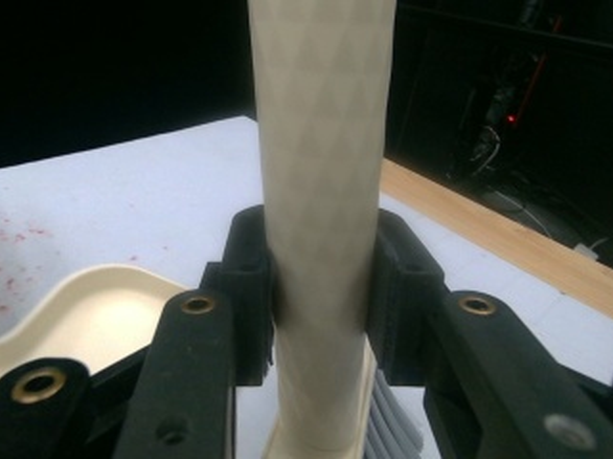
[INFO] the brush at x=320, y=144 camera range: 7.0 centimetres
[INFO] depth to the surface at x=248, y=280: 7.6 centimetres
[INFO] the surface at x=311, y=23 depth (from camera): 6.1 centimetres
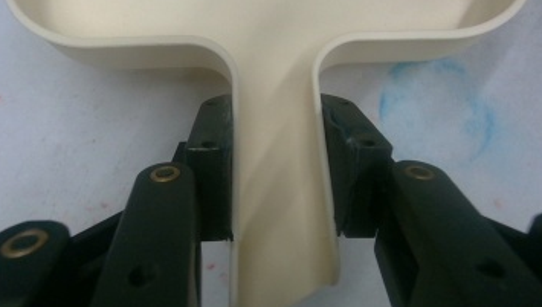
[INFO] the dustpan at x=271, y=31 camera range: 11.2 centimetres
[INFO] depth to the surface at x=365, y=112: 13.5 centimetres
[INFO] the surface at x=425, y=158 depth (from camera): 13.4 centimetres
